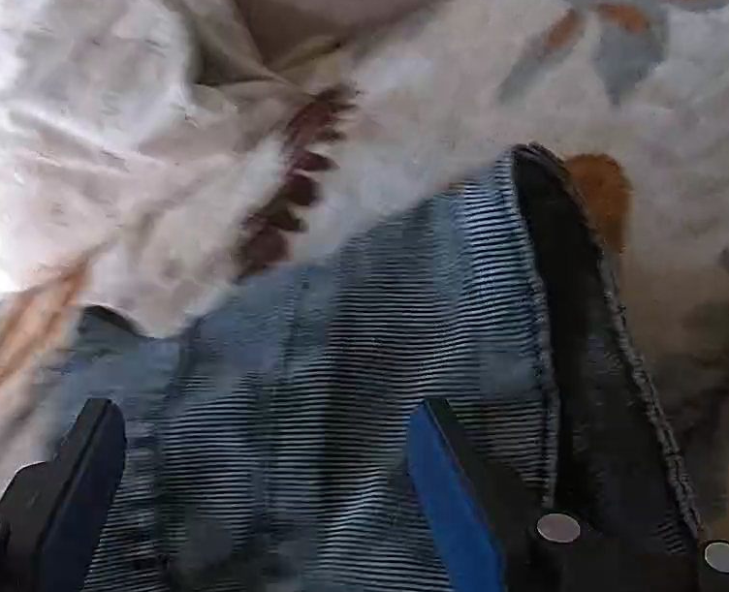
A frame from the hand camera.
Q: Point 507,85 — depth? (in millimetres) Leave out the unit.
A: 280
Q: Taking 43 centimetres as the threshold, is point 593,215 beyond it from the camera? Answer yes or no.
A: no
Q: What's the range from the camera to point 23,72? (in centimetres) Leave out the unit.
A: 35.5
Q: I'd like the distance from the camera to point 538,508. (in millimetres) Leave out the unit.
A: 85
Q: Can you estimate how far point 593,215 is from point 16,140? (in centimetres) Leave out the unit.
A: 37.3
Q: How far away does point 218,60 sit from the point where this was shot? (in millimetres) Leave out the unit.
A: 369
